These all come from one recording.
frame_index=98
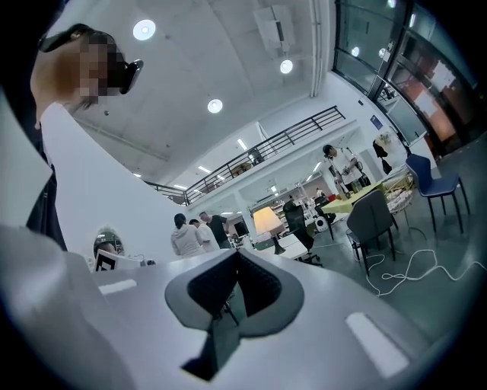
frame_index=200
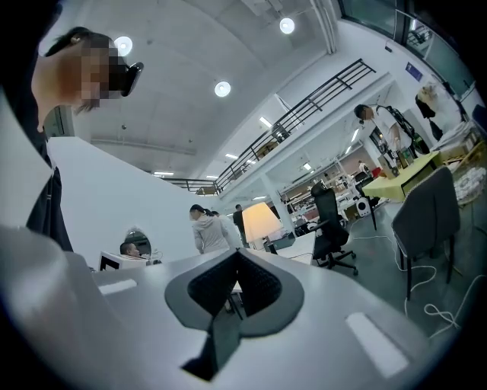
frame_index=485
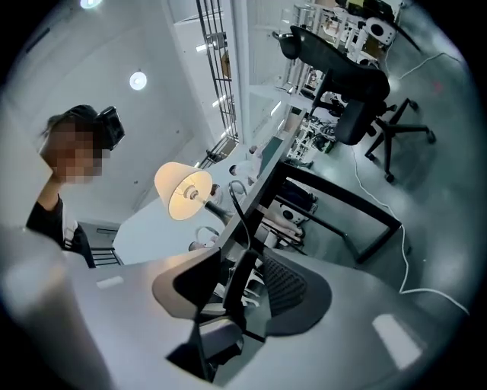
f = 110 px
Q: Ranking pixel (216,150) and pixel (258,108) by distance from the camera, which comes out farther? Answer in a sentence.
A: Pixel (216,150) is the more distant one.
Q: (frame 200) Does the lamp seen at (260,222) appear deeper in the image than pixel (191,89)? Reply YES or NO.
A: NO
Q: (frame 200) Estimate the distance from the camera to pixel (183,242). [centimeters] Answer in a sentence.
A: I'd estimate 197 centimeters.
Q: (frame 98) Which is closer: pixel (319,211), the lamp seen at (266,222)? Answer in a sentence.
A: It looks like the lamp seen at (266,222) is nearer.
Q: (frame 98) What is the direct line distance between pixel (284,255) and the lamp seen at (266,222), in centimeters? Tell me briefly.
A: Roughly 26 centimeters.
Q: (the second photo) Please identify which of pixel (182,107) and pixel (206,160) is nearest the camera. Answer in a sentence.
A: Pretty sure it's pixel (182,107).
